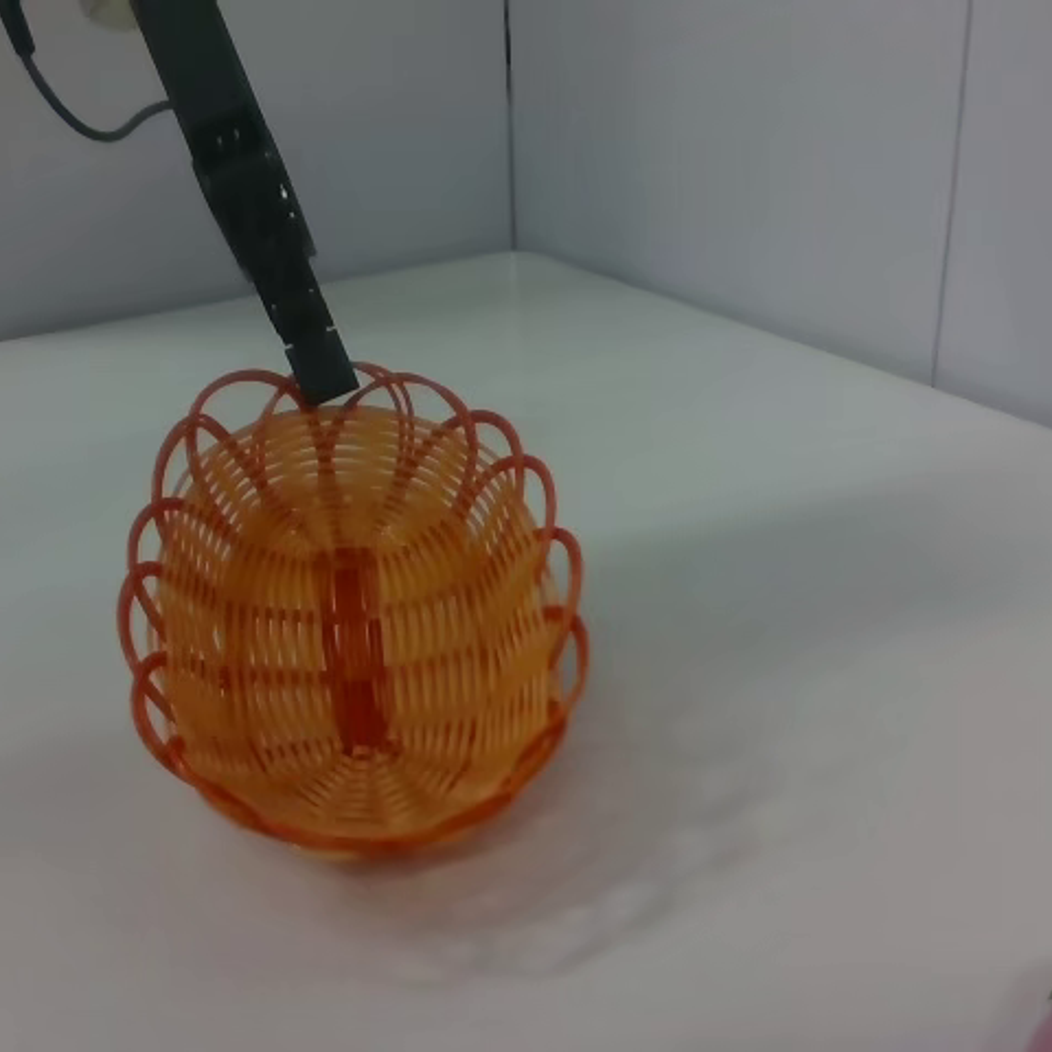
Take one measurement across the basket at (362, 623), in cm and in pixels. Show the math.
Real size: about 16.3 cm
Opposite edges: (118, 623), (580, 598)
Size in pixels = sqrt((580 - 118)^2 + (623 - 598)^2) = 463 px
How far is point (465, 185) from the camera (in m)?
0.977
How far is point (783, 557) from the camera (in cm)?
49.1
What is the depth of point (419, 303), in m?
0.872
